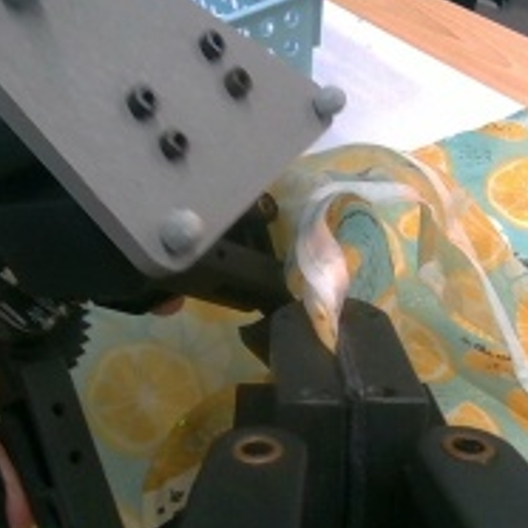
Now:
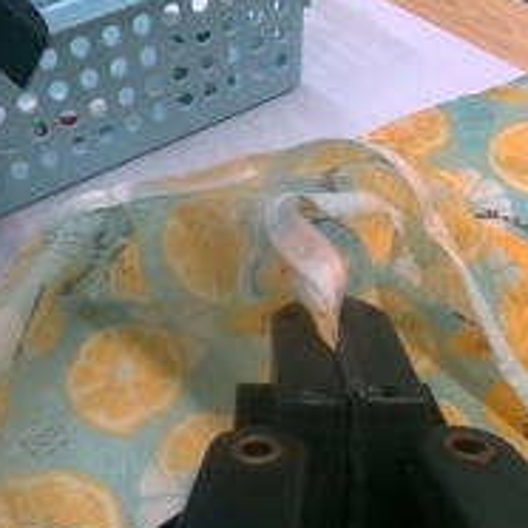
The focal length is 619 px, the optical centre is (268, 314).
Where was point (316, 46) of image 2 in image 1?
[322, 81]
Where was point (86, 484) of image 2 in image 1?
hidden
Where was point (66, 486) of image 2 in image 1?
hidden
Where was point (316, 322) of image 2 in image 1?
on the gripper
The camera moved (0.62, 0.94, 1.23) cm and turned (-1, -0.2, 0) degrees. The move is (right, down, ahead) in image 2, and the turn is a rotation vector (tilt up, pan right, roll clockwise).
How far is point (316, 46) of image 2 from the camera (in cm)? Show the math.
Match in image 1: (322, 81)
Lens distortion: small
Without the rotation = (322, 81) rotated by (1, 0.2, 0) degrees = (325, 69)
Shift in y = 69 - 46 = 23 px
Pixels from centre = 69 - 314 = -245 px
Depth = (focal length · move down - pixels from centre · move ahead) / shift = (619 · 0.94 - (-245) · 1.23) / 23 = (581.86 - (-301.35)) / 23 = 883.21 / 23 = 38.4 cm
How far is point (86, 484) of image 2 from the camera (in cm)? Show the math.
Match in image 1: hidden, so can't triangulate
Depth by eye ≈ 21.6 cm
